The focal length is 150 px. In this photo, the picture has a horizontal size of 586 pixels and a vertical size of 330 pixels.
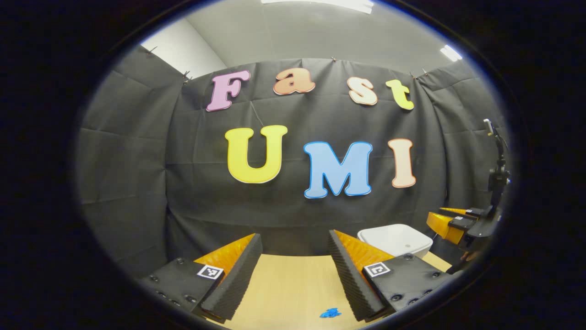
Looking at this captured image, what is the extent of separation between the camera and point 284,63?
0.84 meters

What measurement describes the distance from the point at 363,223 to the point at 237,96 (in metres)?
1.24

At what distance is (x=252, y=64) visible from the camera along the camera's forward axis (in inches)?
33.02

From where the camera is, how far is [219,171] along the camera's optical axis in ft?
2.62

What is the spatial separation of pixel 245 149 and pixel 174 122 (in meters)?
0.71

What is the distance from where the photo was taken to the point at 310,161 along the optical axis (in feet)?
2.63

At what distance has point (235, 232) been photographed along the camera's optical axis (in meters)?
0.78

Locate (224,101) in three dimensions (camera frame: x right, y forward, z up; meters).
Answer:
(-0.460, 0.822, 0.519)

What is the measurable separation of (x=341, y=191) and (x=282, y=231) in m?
0.43

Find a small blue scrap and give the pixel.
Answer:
[330,313]

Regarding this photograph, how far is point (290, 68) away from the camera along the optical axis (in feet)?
2.75

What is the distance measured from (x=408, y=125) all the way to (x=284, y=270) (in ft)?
4.26

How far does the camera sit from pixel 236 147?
2.634 ft

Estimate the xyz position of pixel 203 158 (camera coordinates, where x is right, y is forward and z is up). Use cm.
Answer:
(-55.9, 80.1, 6.9)

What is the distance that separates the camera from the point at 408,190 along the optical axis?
0.78 meters
